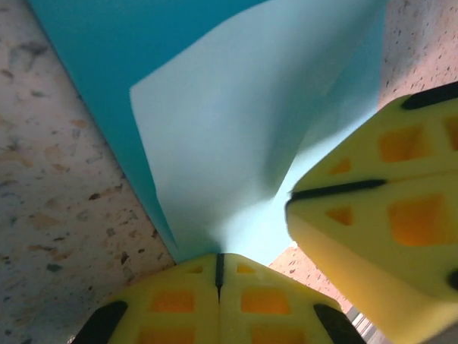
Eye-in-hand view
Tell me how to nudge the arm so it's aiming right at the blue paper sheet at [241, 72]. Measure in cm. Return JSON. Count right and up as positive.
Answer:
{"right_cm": 0.5, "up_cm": 5.9}
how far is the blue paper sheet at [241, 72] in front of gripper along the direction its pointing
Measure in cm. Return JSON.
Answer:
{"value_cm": 0.6}
